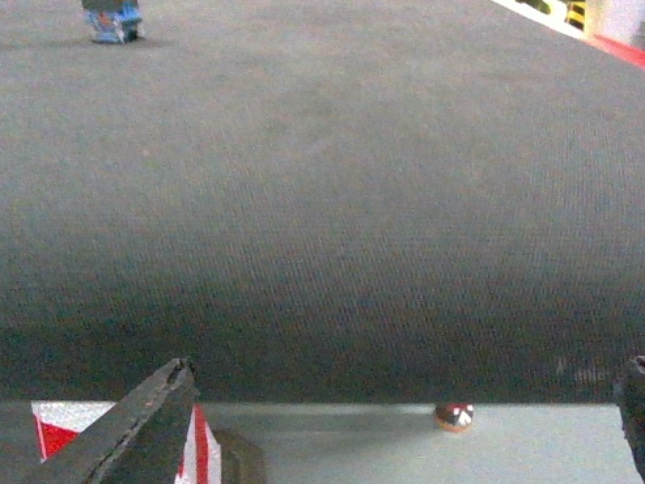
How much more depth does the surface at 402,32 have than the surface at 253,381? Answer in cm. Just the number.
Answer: 33.4
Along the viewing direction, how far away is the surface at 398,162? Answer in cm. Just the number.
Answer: 23.0
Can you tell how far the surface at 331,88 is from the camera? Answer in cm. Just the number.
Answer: 33.4
